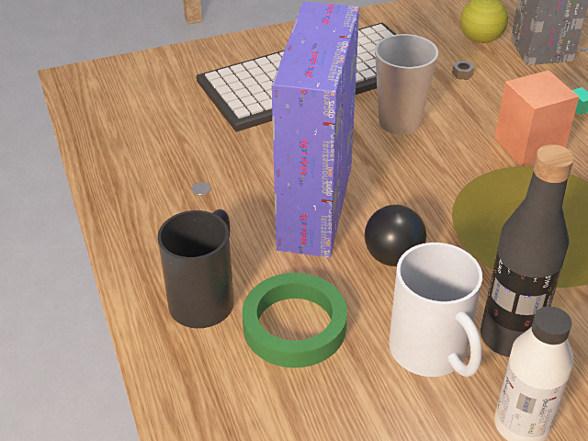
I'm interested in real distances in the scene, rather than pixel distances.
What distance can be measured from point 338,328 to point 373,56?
0.51 meters

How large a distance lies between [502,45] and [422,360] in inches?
24.45

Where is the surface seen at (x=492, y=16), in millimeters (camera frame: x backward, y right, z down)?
(-1247, 281, -288)

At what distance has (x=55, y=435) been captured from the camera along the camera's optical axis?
1672 millimetres

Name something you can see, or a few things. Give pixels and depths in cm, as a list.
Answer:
- ball (393, 233): 91.5 cm

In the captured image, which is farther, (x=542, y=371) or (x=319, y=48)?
(x=319, y=48)

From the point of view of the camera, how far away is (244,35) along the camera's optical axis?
4.301 feet

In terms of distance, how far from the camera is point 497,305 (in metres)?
0.84

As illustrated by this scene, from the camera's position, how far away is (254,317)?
877 mm

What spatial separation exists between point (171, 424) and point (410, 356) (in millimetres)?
234

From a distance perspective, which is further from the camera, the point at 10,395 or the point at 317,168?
the point at 10,395

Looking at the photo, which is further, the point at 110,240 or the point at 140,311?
the point at 110,240

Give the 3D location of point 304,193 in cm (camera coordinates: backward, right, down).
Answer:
(-91.3, 1.1, -2.8)

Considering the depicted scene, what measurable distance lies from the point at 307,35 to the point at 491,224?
0.31 m

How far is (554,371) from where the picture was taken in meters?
0.72

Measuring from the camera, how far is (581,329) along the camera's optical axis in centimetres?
89.5

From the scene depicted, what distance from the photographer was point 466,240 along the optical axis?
0.96m

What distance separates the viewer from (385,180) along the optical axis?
1066mm
